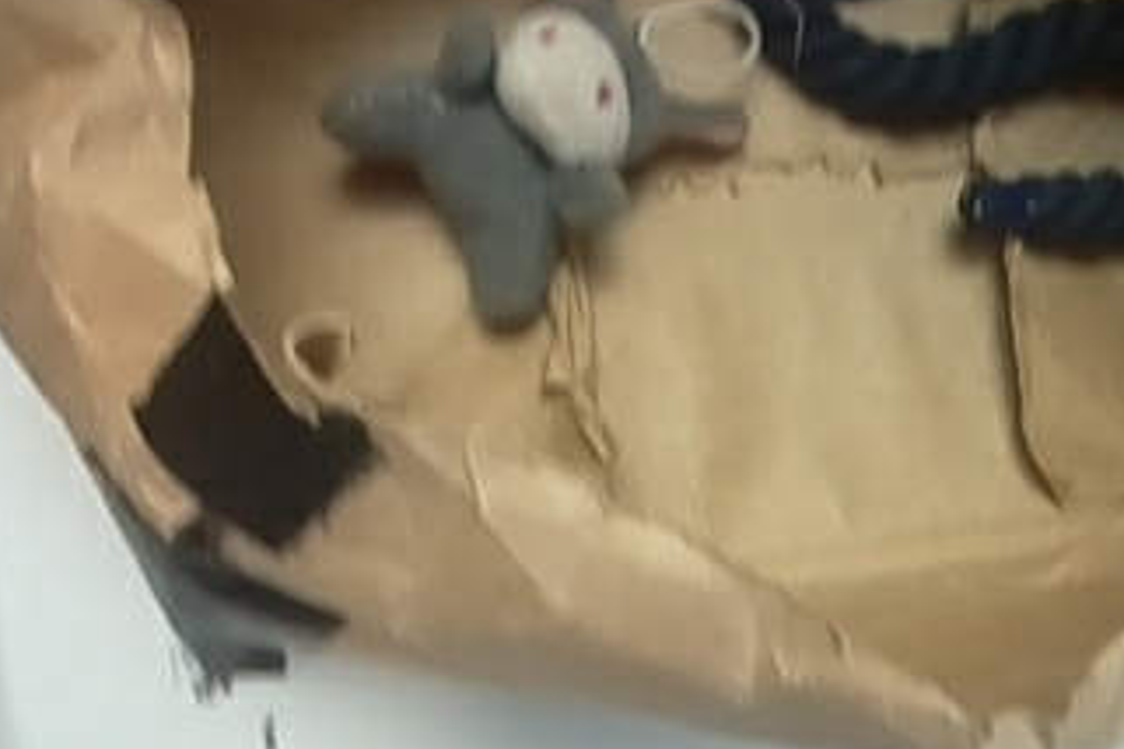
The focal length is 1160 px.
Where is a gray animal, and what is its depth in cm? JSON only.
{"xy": [530, 117], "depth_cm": 22.9}
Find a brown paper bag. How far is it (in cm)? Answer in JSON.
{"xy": [824, 474], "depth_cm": 27.0}
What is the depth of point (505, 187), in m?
0.238
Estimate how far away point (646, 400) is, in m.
0.268
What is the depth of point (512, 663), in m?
0.155
